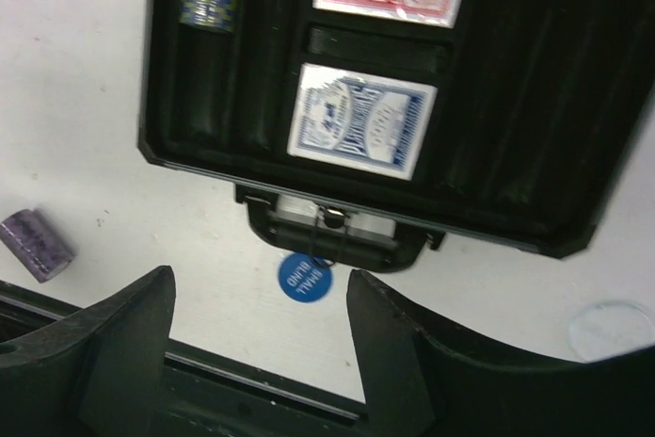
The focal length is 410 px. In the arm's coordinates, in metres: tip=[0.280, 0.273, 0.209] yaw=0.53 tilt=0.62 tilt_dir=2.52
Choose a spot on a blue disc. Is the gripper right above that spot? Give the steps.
Blue disc: at (305, 280)
Spot straight below the gripper: (324, 185)
Error right in the picture ≈ -0.019 m
Error up in the picture ≈ -0.097 m
Picture right, in the arm's axes = (cos(yaw), sin(yaw)) = (cos(0.53), sin(0.53)) = (0.863, 0.506)
Picture up, in the arm's axes = (-sin(yaw), cos(yaw)) = (-0.506, 0.863)
Move = error right × picture right + error up × picture up = -0.019 × (0.863, 0.506) + (-0.097) × (-0.506, 0.863) = (0.033, -0.093) m
Goal = tip + move = (0.280, 0.273) + (0.033, -0.093) = (0.313, 0.180) m
Length of the move = √(0.033² + (-0.093)²) = 0.099 m
Lined up (within 0.02 m)? 0.099 ≥ 0.02, so no
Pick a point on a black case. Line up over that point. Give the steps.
Black case: at (541, 68)
Spot straight below the gripper: (324, 185)
Error right in the picture ≈ 0.130 m
Error up in the picture ≈ 0.079 m
Picture right, in the arm's axes = (cos(yaw), sin(yaw)) = (cos(0.53), sin(0.53)) = (0.863, 0.506)
Picture up, in the arm's axes = (-sin(yaw), cos(yaw)) = (-0.506, 0.863)
Move = error right × picture right + error up × picture up = 0.130 × (0.863, 0.506) + 0.079 × (-0.506, 0.863) = (0.072, 0.134) m
Goal = tip + move = (0.280, 0.273) + (0.072, 0.134) = (0.352, 0.407) m
Length of the move = √(0.072² + 0.134²) = 0.152 m
Lined up to begin with (within 0.02 m)? 0.152 ≥ 0.02, so no
